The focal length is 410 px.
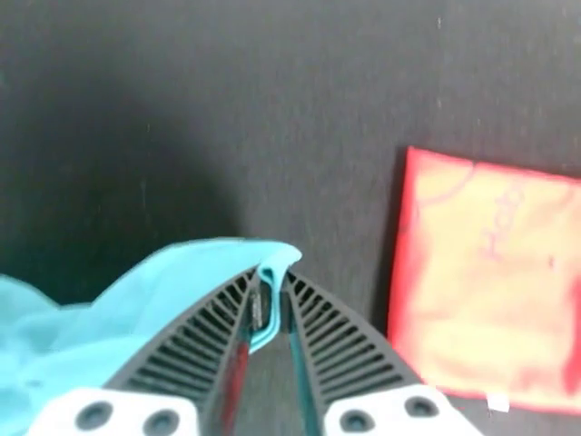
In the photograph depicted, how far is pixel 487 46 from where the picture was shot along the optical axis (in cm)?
31.0

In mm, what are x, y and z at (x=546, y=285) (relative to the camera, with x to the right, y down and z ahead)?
(175, 50, 279)

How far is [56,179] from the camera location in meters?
0.29

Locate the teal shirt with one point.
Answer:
(136, 291)

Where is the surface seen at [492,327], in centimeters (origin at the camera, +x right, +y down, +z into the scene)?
(13.3, 7.4, 26.6)

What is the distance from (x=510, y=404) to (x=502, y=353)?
0.138 feet

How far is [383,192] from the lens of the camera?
0.29 metres

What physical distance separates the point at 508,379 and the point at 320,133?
20.4 cm

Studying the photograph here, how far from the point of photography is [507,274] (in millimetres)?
275

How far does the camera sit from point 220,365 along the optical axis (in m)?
0.09

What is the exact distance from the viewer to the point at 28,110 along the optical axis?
11.72 inches

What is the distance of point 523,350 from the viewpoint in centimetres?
26.7

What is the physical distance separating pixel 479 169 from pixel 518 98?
0.07 meters

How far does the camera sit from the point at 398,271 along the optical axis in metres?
0.27

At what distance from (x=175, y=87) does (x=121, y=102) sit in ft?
0.13
